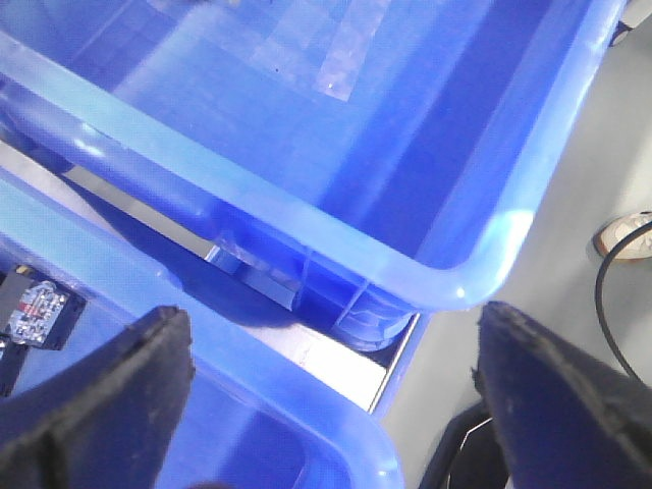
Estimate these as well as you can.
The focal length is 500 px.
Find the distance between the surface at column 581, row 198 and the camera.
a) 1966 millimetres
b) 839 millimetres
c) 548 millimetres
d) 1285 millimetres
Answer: d
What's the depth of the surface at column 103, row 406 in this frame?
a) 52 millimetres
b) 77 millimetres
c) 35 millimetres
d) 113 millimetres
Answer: b
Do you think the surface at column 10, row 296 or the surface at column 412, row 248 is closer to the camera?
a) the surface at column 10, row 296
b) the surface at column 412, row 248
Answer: a
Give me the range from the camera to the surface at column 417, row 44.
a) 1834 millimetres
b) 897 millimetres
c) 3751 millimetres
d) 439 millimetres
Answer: d
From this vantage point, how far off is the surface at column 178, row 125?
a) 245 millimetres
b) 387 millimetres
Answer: b
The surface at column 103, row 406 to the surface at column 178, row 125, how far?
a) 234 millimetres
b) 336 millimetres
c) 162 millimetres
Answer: b
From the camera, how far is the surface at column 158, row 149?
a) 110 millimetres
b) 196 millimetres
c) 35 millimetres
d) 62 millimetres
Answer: b
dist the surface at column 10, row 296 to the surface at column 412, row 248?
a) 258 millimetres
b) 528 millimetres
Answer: a
